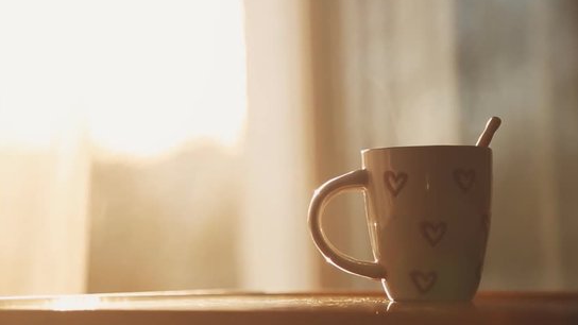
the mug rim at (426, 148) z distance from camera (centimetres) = 82
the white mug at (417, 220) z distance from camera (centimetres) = 82
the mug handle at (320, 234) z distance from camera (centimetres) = 86
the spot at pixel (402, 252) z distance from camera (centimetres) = 83
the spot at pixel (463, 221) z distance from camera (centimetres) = 82
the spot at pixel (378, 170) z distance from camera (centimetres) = 84
